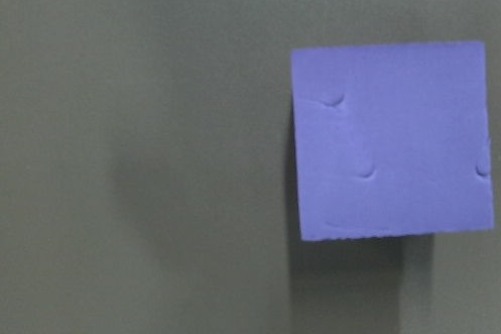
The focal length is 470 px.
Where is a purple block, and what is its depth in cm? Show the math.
Position in the image: (393, 160)
Edge pixels: (296, 145), (488, 135)
Apparent size = √((488 − 296)² + (145 − 135)²) = 192 px
Physical size ≈ 5.8 cm
Distance from the camera = focal length × physical size ÷ apparent size = 470 × 5.8 ÷ 192 = 14.2 cm
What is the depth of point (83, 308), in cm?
20.2
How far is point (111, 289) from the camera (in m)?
0.202
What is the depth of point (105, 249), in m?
0.201
